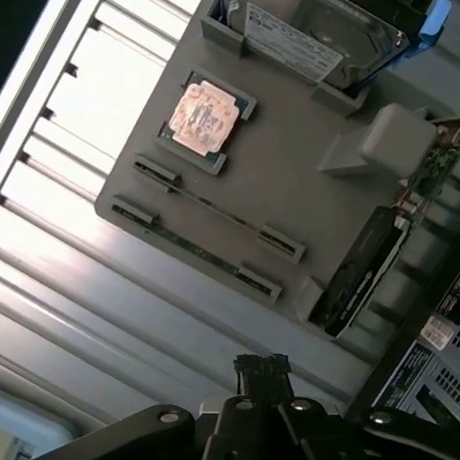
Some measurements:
Pushing the processor chip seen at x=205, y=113 to the hard drive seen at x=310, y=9 moves it, in depth from the camera, closer
Centring the hard drive horizontally in the photo means moving it to the left.
The processor chip is the target; the vertical direction the hard drive needs to travel in the image is down.
The hard drive, when compared with the processor chip in the photo, sits on the right.
